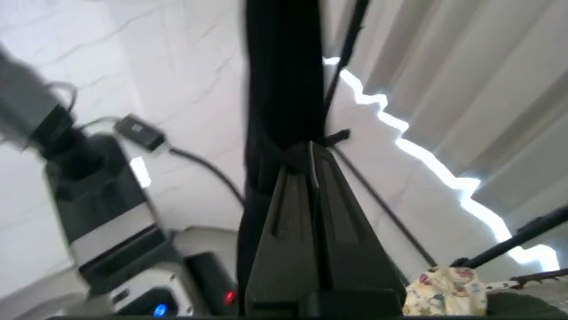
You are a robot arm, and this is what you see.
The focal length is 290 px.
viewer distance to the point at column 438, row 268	0.58 m
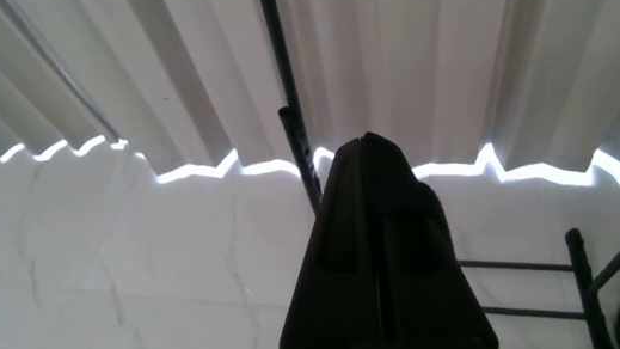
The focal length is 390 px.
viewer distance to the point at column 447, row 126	1.24 m
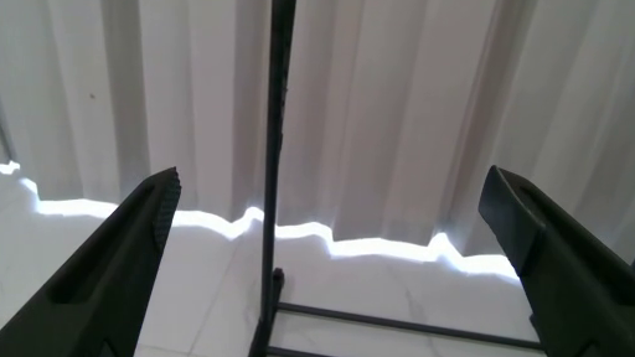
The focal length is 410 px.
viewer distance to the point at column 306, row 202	1.31 m
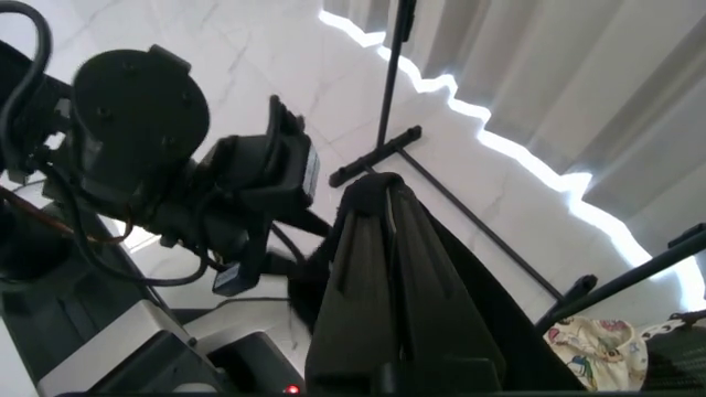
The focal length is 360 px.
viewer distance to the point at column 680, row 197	0.95 m
